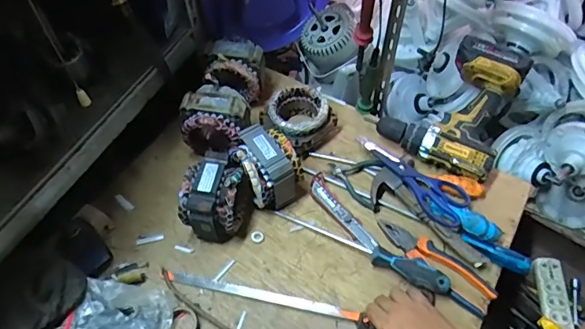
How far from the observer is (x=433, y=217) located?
0.690 metres

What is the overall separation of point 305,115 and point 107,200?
1.206 ft

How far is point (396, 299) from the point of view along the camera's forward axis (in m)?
0.597

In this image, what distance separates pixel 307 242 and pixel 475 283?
25.0 centimetres

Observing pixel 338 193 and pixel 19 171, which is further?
pixel 338 193

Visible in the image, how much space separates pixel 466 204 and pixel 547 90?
10.90 inches

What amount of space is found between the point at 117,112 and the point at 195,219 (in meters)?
0.255

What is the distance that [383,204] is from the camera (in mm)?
733

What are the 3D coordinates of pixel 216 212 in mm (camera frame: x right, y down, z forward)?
(-106, 68, 638)

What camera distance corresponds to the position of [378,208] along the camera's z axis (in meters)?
0.719

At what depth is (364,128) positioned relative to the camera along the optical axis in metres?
0.813

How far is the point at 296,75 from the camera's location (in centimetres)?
104.3

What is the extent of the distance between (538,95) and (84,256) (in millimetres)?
796

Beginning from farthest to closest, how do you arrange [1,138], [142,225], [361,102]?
1. [361,102]
2. [142,225]
3. [1,138]

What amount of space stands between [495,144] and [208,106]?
1.752 ft

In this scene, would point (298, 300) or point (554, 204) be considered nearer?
point (298, 300)

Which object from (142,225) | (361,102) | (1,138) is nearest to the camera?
(1,138)

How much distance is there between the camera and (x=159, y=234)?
0.708 metres

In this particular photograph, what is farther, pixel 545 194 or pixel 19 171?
pixel 545 194

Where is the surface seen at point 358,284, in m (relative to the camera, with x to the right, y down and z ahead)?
(0.097, 0.175, 0.662)

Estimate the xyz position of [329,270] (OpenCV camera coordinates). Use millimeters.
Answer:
(55, 158, 676)

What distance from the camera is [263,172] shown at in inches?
26.00

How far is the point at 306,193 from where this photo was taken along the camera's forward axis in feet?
2.455
